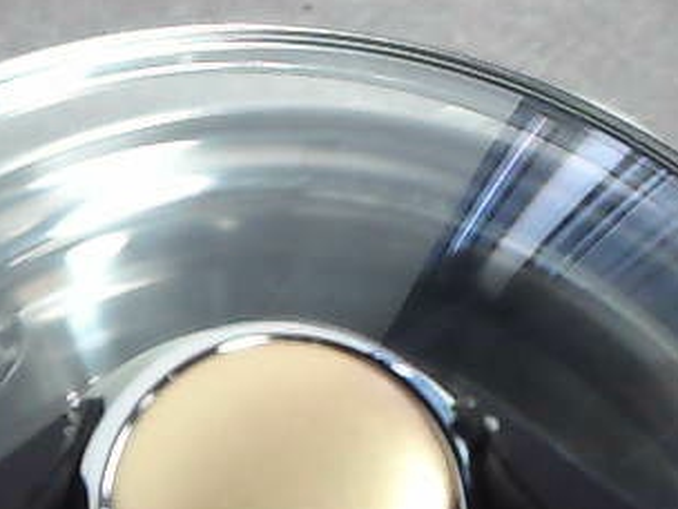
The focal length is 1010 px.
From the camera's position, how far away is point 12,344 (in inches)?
6.51

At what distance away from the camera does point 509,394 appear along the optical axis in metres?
0.171

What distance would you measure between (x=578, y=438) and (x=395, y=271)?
0.040 meters

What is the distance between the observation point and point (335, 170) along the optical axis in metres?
0.178

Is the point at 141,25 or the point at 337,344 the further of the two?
the point at 141,25

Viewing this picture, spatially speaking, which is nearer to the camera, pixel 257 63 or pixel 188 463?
pixel 188 463

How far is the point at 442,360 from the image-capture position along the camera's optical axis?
17.4 centimetres

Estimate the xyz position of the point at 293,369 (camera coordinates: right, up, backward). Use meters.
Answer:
(-0.005, -0.012, -0.110)

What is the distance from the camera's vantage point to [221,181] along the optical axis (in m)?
0.176

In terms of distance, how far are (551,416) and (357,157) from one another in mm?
54

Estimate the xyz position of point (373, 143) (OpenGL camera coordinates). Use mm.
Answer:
(6, 19, -178)

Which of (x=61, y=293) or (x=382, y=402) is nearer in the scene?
(x=382, y=402)

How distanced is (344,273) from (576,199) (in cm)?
4.1

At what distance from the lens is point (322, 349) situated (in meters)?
0.111

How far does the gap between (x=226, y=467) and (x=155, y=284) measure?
74 millimetres

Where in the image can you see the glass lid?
[221, 199]

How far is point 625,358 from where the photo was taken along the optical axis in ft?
0.549

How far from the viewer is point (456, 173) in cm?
17.7
